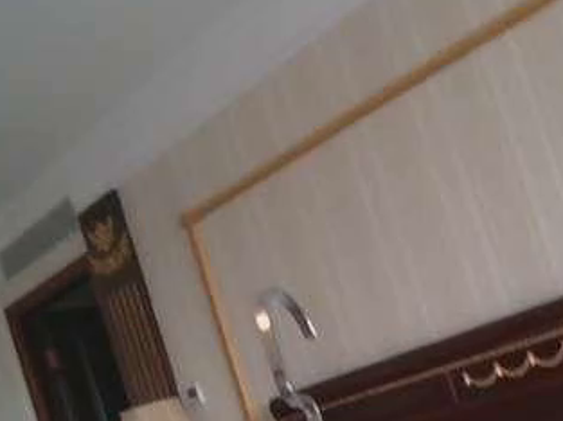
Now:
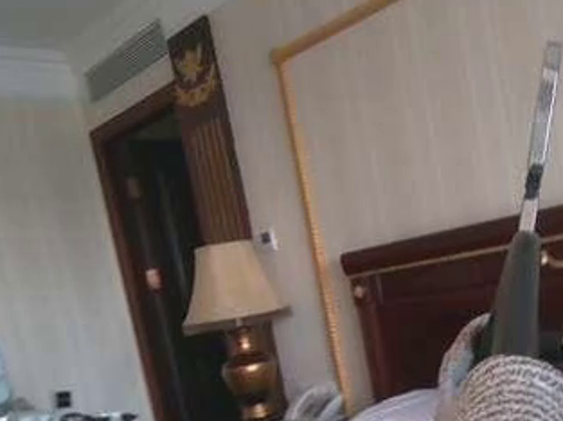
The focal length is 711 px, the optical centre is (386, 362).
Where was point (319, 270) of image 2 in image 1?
[249, 419]
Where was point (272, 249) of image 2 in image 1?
[200, 403]
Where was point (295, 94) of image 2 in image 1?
[208, 253]
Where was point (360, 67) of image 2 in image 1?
[267, 222]
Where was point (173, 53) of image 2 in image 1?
[84, 226]
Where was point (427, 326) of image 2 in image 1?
out of view
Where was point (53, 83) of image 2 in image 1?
out of view
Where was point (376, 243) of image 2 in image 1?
[303, 385]
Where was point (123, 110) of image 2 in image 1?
[37, 285]
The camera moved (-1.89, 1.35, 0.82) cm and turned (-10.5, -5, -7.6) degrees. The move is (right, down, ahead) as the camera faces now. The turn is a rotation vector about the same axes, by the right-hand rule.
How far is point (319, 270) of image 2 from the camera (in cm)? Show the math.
Same point in image 1: (249, 419)
Lens distortion: small
With the camera's turn undone = (249, 419) rotated by (10.5, 5, 7.6) degrees = (314, 274)
Disparity in x = 314 - 319 = -5 px, too small to triangulate
Estimated depth ~ 280.2 cm
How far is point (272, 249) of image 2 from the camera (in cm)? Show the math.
Same point in image 1: (200, 403)
Lens distortion: small
With the camera's turn undone = (200, 403) rotated by (10.5, 5, 7.6) degrees = (268, 252)
Disparity in x = 268 - 272 = -4 px, too small to triangulate
Estimated depth ~ 297.1 cm
